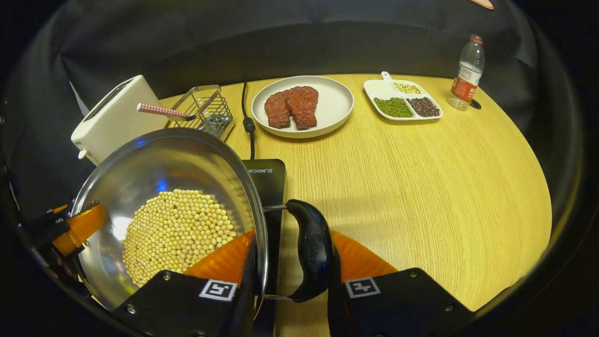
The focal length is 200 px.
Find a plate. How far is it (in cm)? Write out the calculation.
Position in the image: (335, 95)
Edge pixels: (251, 107), (353, 107)
Apparent span = 353 - 251 = 102 px
Physical span ≈ 20.2 cm
Depth = focal length × physical span / apparent span = 200 × 20.2 / 102 = 39.6 cm
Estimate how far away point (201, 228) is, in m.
0.17
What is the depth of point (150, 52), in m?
0.41
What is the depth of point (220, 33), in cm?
38.0
